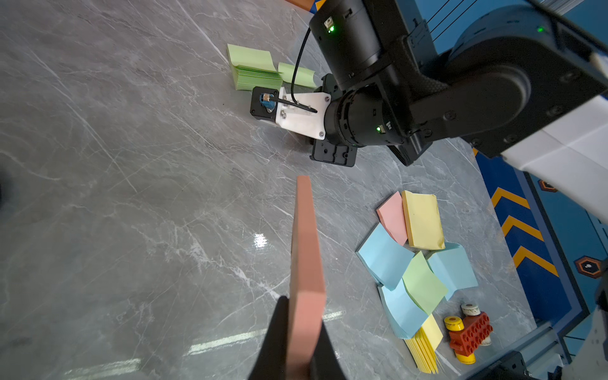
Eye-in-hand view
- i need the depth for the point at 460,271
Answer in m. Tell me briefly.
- Maybe 0.402 m.
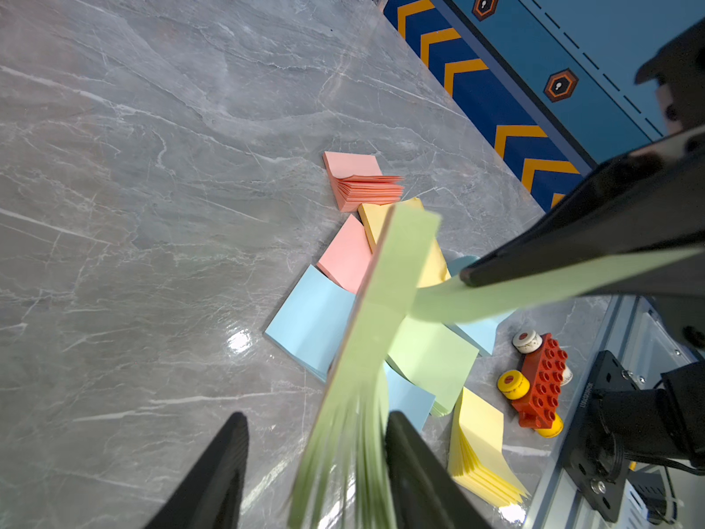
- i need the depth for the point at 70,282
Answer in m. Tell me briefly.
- Maybe 0.186 m.
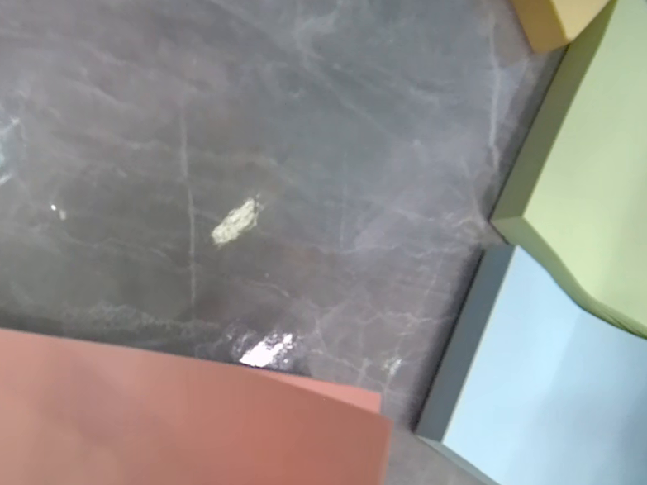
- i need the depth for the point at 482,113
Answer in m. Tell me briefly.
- Maybe 0.173 m.
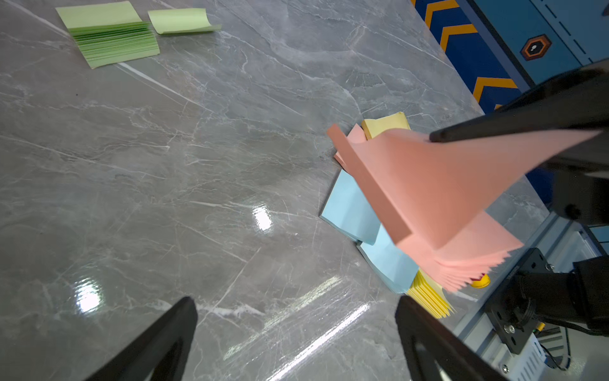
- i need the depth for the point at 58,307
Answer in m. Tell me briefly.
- Maybe 0.174 m.
